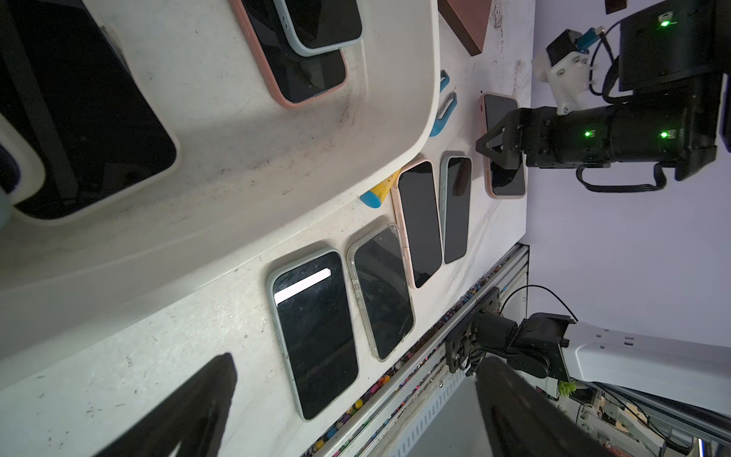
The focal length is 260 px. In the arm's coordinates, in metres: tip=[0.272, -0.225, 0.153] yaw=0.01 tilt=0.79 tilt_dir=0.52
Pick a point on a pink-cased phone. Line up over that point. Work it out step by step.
Pink-cased phone: pixel (262, 58)
Where the gripper would land: (240, 279)
Offset right in the picture ≈ 0.019 m
Offset up in the picture ≈ 0.151 m
Picture right, in the arm's axes = (cos(yaw), sin(yaw)) = (cos(0.01), sin(0.01)) = (1.000, 0.010)
Picture up, in the arm's axes = (-sin(yaw), cos(yaw)) = (-0.010, 1.000)
Move = offset right × picture right + offset up × picture up = 0.019 × (1.000, 0.010) + 0.151 × (-0.010, 1.000) = (0.017, 0.151) m
Goal = tip + move = (0.272, -0.225) + (0.017, 0.151) = (0.289, -0.074) m
Distance to move = √(0.017² + 0.151²) = 0.152 m
Already lined up (within 0.02 m)? 0.152 ≥ 0.02, so no
